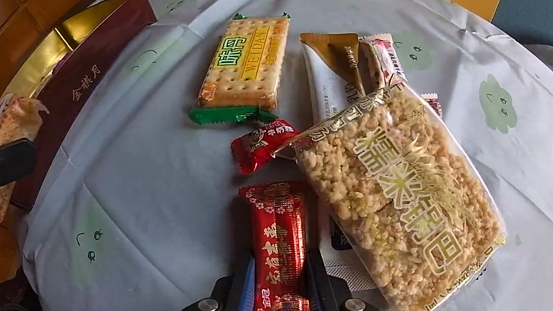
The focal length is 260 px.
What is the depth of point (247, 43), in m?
0.161
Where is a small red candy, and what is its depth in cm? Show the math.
Location: (254, 149)
Opposite edges: (236, 159), (295, 130)
Size in the image = sqrt((295 - 236)^2 + (159 - 130)^2) = 66 px
Actual size: about 3.7 cm
Distance = focal length * actual size / size in the image = 260 * 3.7 / 66 = 14.6 cm
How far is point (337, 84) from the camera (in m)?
0.150
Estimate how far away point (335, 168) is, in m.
0.110
